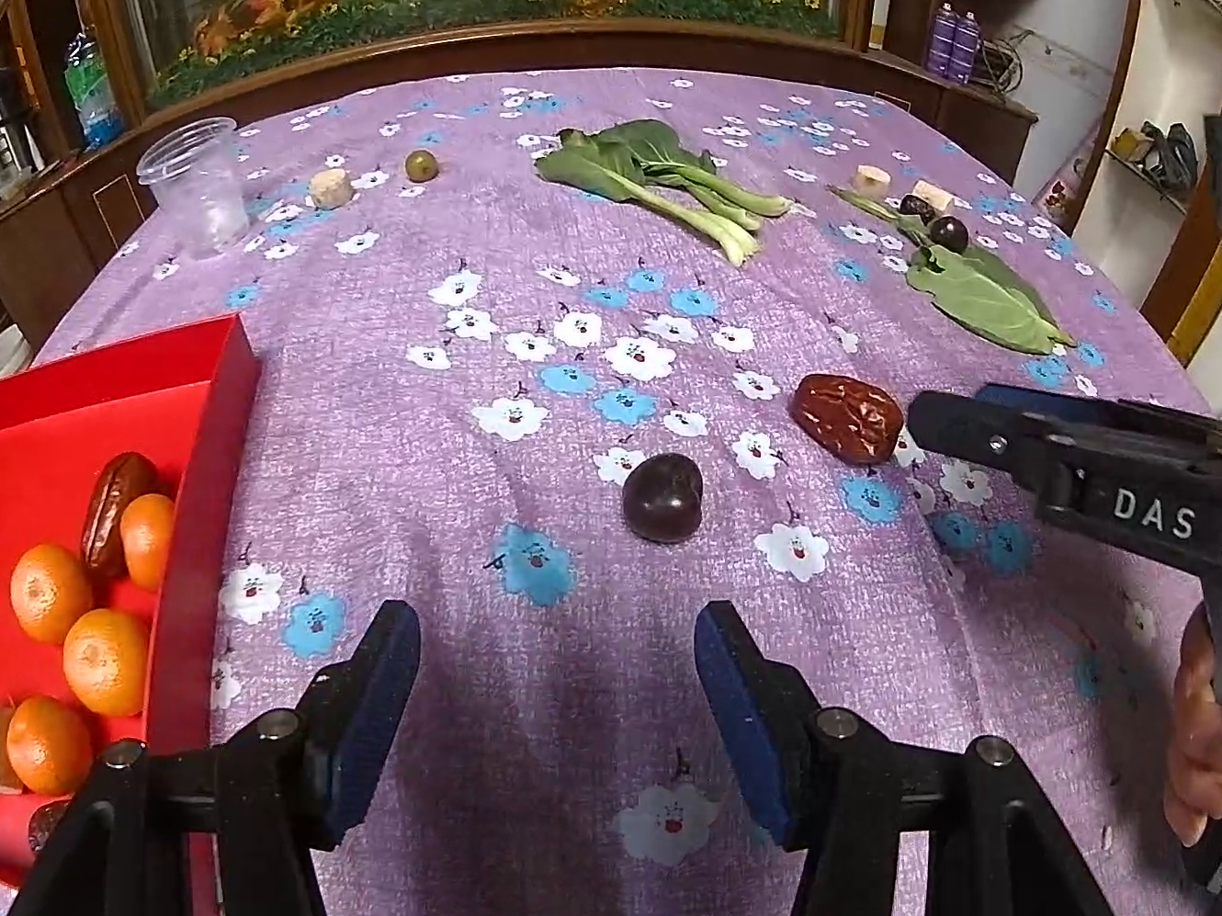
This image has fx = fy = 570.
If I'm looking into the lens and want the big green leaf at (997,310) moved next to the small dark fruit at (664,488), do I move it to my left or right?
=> right
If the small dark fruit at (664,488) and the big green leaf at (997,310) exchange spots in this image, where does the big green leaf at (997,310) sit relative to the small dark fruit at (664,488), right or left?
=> left
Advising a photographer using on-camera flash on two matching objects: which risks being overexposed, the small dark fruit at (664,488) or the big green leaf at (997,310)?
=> the small dark fruit
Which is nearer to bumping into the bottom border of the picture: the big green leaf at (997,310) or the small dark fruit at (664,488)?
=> the small dark fruit
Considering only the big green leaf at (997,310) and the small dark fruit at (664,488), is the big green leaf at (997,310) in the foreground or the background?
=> the background
